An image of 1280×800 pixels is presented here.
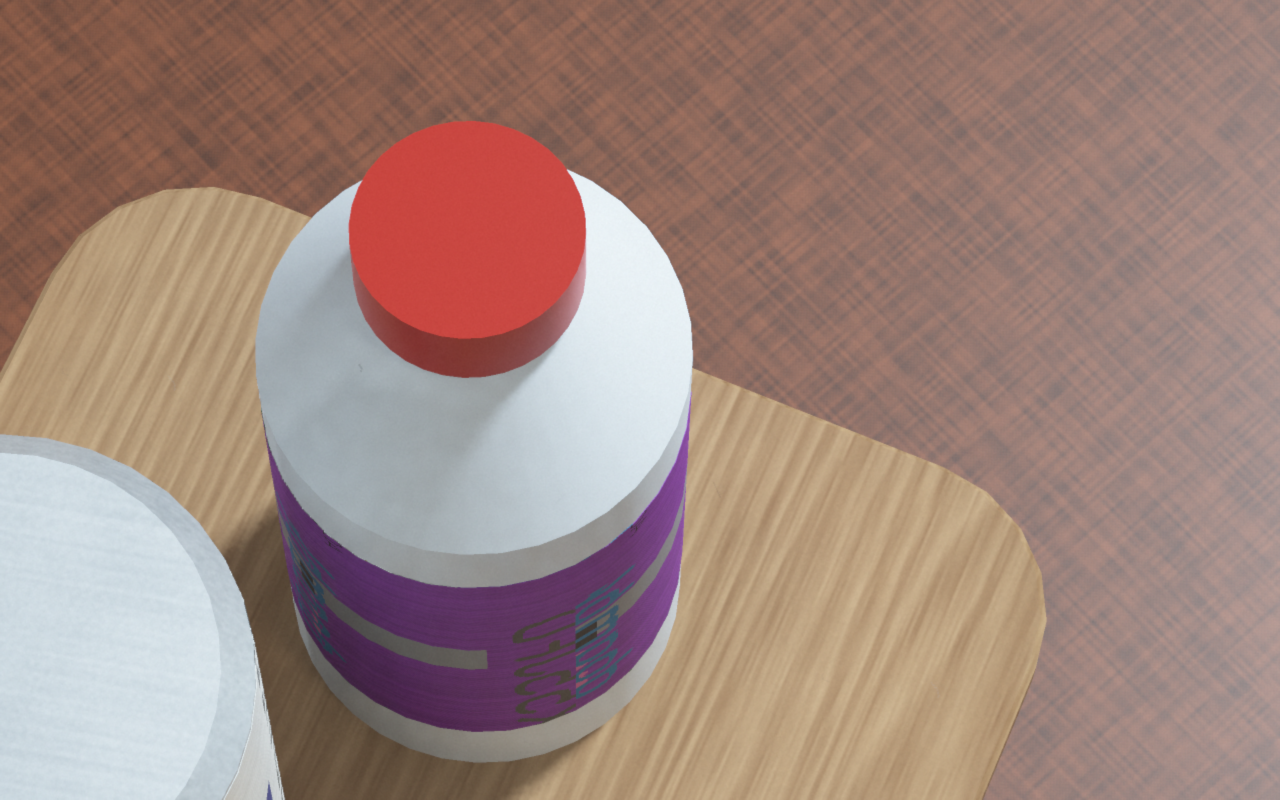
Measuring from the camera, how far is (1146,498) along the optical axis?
35.13 inches

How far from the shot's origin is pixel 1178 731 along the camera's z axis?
875 millimetres

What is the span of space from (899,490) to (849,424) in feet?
0.54

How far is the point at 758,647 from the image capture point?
0.72 metres

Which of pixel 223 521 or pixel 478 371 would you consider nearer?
pixel 478 371

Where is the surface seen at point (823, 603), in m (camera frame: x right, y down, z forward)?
(0.028, 0.031, 0.725)

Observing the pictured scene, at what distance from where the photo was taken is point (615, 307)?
62.7 cm

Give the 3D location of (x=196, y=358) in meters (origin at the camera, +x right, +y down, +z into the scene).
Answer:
(-0.068, -0.006, 0.738)

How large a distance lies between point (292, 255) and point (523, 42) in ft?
0.94

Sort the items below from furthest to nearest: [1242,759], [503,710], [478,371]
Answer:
[1242,759] > [503,710] > [478,371]

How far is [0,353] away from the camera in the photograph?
90.0 cm

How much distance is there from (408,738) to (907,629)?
0.08 metres

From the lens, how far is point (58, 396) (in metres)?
0.74

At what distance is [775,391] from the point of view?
35.41 inches

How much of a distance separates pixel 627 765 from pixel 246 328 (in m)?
0.09

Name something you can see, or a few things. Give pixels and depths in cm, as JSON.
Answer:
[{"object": "bottle", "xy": [478, 444], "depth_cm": 62.1}]

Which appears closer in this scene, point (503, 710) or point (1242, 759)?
point (503, 710)

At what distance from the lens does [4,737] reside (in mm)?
588
